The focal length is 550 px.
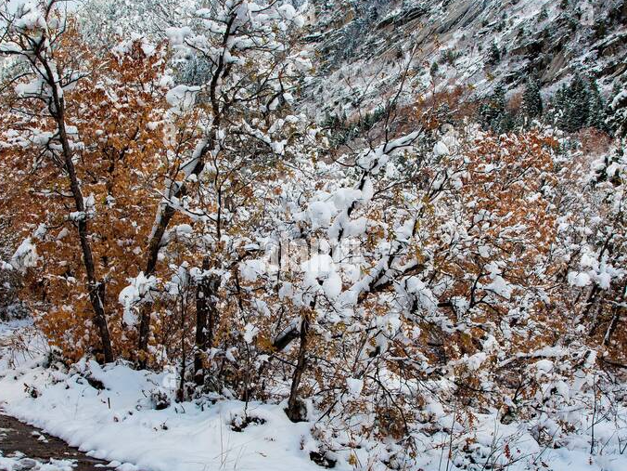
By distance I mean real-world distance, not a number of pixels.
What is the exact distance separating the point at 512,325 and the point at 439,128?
12.5 ft

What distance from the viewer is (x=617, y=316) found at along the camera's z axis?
544 inches

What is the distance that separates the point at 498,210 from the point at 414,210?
6.65 ft

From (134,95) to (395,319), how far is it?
859 cm

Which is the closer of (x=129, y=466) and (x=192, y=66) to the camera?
(x=129, y=466)

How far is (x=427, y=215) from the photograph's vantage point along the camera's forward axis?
8.13m

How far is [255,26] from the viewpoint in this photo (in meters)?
10.5

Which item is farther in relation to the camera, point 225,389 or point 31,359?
point 31,359

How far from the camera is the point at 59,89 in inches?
422

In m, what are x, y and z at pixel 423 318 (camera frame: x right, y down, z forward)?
(1.55, 1.18, 7.64)

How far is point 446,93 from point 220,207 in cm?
388

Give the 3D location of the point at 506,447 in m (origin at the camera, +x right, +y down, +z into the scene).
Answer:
(2.43, 2.66, 6.63)

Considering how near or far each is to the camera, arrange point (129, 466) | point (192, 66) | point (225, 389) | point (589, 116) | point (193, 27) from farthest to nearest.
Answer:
point (589, 116) → point (192, 66) → point (193, 27) → point (225, 389) → point (129, 466)

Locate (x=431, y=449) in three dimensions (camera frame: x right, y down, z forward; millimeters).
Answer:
(1610, 2906, 7176)

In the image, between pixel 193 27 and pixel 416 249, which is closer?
pixel 416 249

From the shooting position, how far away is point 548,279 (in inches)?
508

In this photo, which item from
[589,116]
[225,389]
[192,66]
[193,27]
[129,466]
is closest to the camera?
[129,466]

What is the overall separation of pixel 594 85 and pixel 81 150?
60.7m

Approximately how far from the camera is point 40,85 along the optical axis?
10.8m

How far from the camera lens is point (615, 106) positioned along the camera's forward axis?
22.7 m

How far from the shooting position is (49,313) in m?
11.7

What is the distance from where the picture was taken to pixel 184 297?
9522 mm

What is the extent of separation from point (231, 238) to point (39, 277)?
657 cm
